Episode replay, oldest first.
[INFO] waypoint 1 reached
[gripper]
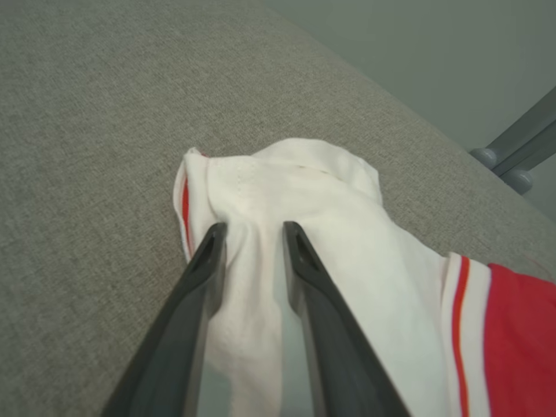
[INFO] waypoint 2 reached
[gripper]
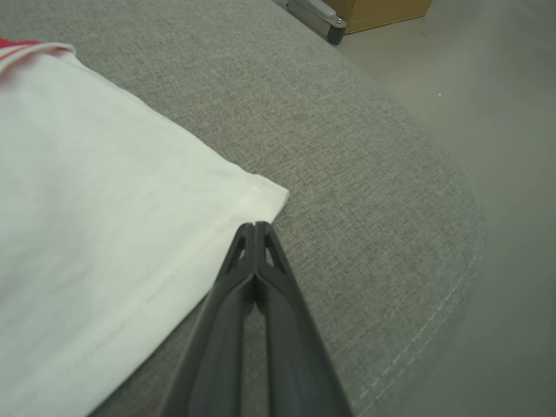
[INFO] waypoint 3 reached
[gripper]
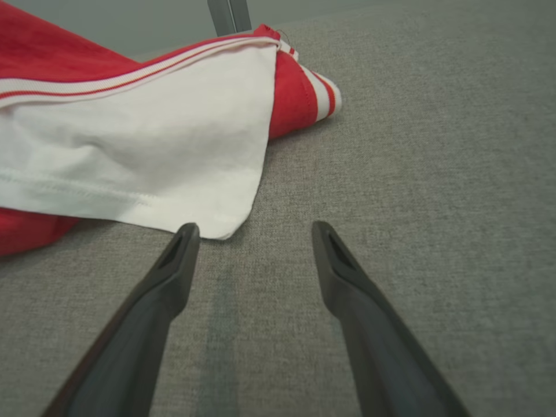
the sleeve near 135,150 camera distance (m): 0.133
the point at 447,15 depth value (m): 0.235
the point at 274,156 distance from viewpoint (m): 0.157
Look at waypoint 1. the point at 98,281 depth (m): 0.096
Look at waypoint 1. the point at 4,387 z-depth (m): 0.074
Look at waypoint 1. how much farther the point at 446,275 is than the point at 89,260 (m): 0.034
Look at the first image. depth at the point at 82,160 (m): 0.119
